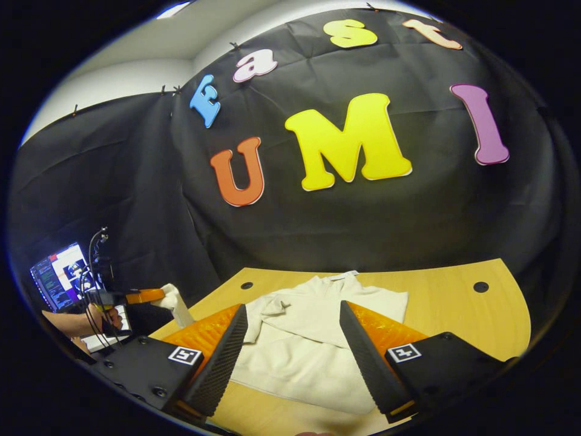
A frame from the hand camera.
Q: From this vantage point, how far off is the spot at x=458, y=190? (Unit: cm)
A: 40.9 cm
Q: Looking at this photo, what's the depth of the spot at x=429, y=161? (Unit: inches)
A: 17.1 in
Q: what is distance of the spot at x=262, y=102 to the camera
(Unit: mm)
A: 646 mm
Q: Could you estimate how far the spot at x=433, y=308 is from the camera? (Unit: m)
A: 0.344 m
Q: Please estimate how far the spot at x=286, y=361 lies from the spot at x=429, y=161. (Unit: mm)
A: 692 mm
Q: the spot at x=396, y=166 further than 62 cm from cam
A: No
